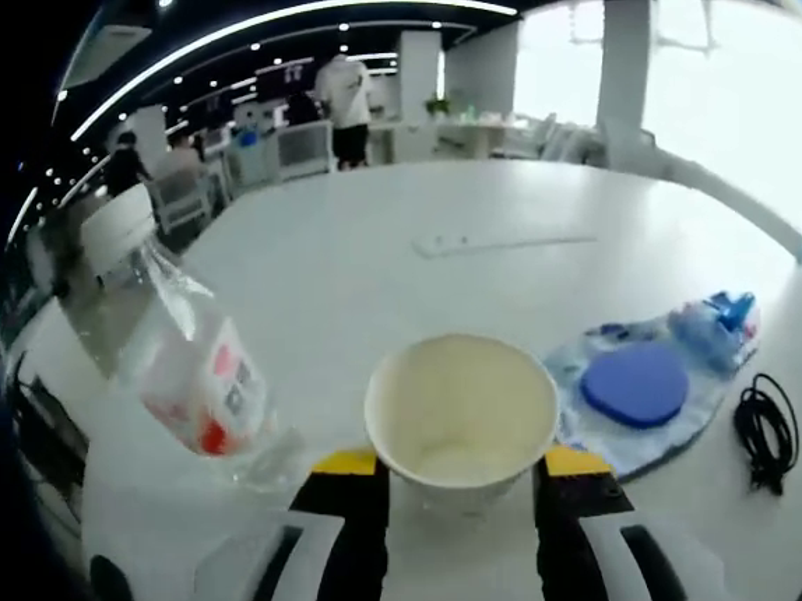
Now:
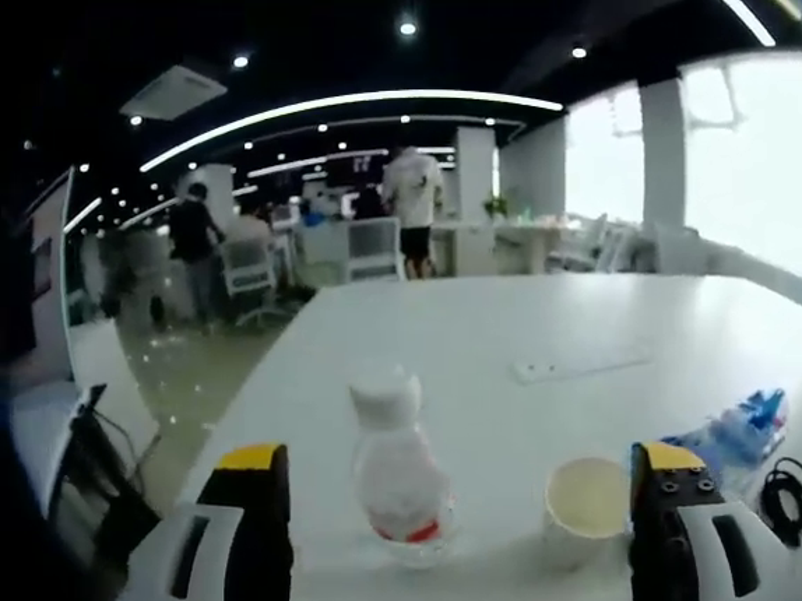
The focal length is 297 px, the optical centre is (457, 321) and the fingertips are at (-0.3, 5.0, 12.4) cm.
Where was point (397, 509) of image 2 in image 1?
[176, 407]
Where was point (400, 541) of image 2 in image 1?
[203, 453]
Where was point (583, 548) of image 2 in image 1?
[467, 499]
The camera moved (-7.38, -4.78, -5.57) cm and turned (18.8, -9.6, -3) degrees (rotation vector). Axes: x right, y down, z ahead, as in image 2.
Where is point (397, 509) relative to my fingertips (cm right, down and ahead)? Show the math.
Same point in image 1: (176, 407)
Lens distortion: too large to triangulate
Estimated depth ≈ 13.0 cm
Right of the camera ≈ -3.1 cm
Down from the camera ≈ 9.8 cm
Offset = (right, down, depth) - fingertips = (-3.1, 9.8, 13.0) - (-0.3, 5.0, 12.4) = (-2.8, 4.8, 0.6) cm
Between the fingers? no
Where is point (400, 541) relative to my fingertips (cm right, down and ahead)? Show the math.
Same point in image 1: (203, 453)
Lens distortion: too large to triangulate
Estimated depth ≈ 14.2 cm
Right of the camera ≈ -3.5 cm
Down from the camera ≈ 13.4 cm
Offset = (right, down, depth) - fingertips = (-3.5, 13.4, 14.2) - (-0.3, 5.0, 12.4) = (-3.2, 8.4, 1.8) cm
Between the fingers? no
